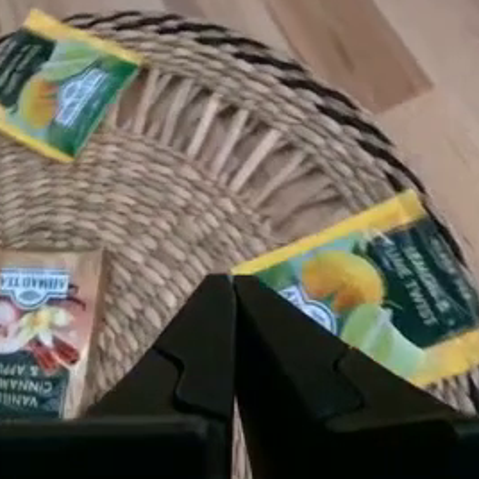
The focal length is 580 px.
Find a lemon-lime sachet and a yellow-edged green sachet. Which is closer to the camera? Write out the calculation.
Lemon-lime sachet: at (370, 276), depth ≈ 21.4 cm
Yellow-edged green sachet: at (59, 74), depth ≈ 28.9 cm
Depths: 21.4 < 28.9
Answer: lemon-lime sachet
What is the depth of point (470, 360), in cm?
19.6
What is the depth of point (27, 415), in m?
0.23
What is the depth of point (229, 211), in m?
0.24
